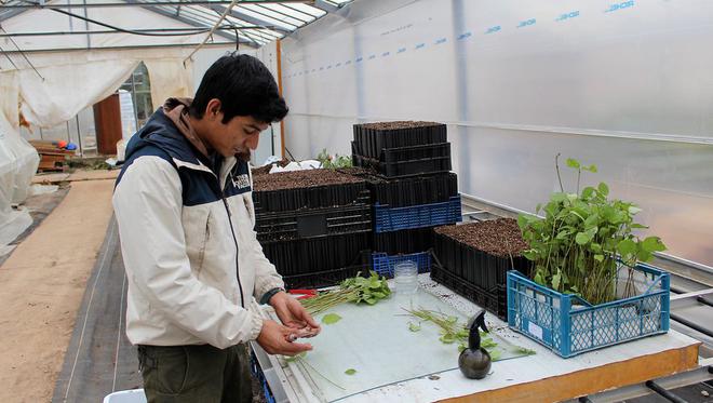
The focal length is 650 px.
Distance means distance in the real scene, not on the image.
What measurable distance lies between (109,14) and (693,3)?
11.6m

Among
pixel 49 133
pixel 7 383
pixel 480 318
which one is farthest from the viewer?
pixel 49 133

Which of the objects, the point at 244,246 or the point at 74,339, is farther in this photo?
the point at 74,339

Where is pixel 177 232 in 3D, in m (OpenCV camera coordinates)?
(-0.42, 0.07, 1.50)

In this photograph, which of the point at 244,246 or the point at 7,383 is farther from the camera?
the point at 7,383

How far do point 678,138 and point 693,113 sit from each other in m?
0.12

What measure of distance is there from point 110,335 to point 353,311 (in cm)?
276

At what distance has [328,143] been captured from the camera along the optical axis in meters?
9.02

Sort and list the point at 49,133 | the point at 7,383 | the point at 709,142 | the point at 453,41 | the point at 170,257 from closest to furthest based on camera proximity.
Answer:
the point at 170,257 < the point at 709,142 < the point at 7,383 < the point at 453,41 < the point at 49,133

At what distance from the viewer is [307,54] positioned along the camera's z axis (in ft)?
33.1

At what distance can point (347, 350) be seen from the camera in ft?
6.68

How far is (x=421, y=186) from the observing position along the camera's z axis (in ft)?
9.50

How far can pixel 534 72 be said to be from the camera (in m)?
3.94

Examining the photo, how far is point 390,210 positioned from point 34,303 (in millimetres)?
3848

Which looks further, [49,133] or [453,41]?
[49,133]

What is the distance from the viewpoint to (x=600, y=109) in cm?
337

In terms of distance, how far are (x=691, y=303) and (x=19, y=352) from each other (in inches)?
157

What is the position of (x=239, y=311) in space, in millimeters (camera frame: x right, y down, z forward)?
(-281, 264, 1550)

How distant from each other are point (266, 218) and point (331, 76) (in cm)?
618

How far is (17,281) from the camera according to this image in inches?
238

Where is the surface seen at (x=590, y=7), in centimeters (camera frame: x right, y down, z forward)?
(122, -102, 337)

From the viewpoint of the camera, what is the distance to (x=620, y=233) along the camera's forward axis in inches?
80.4

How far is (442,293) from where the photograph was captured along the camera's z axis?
2533mm
